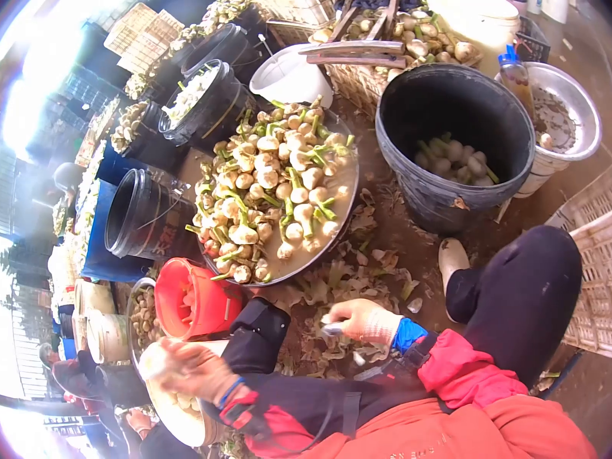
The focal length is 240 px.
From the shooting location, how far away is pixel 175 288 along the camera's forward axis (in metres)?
0.780

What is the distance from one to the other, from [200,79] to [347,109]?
0.635 m

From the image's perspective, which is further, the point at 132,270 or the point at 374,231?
the point at 132,270

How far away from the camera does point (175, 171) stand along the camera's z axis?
4.538ft

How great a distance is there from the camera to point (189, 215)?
3.151ft

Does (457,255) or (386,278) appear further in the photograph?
(386,278)

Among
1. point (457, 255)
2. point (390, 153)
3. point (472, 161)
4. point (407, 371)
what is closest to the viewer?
point (407, 371)

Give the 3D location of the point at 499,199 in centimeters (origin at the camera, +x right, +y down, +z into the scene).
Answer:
(31.5, -5.2, 29.0)

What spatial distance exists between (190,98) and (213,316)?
2.689 ft

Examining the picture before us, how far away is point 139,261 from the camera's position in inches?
43.47

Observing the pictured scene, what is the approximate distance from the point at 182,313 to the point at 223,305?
219 millimetres

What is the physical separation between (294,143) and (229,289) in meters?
0.524

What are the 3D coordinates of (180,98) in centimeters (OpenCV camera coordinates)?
(-49.2, -51.0, 72.3)

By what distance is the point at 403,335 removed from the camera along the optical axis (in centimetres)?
31.1

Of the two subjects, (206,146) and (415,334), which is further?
(206,146)

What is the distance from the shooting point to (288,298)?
2.259ft

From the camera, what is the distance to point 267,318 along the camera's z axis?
0.552m

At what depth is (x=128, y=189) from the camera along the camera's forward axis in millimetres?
924

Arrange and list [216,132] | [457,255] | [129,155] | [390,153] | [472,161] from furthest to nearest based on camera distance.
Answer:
[129,155] > [216,132] > [457,255] > [472,161] > [390,153]

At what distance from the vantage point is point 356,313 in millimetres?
360

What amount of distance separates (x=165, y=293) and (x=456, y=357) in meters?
0.897

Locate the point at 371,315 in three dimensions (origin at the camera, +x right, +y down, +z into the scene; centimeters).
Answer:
(10.3, 13.6, 34.8)

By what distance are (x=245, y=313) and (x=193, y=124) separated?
63.4cm
